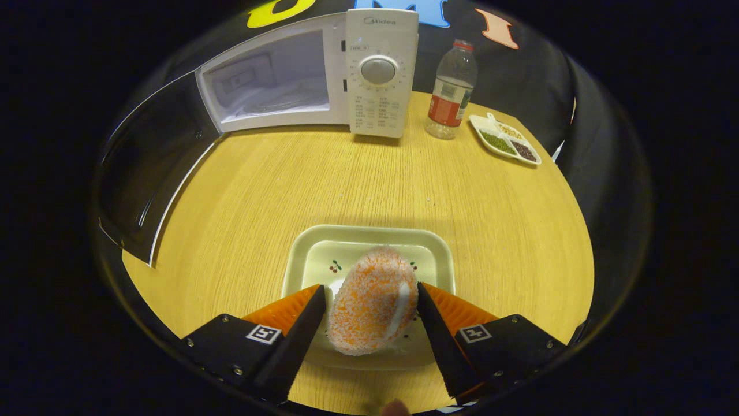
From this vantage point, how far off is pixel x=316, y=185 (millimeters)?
Approx. 216 mm
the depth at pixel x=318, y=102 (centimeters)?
Approx. 27 cm
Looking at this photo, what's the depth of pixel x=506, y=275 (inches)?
Approx. 6 in
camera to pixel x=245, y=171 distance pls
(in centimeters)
Approx. 23 cm
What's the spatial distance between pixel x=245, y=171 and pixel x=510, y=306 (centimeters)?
Approx. 41 cm
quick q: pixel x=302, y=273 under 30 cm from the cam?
Yes
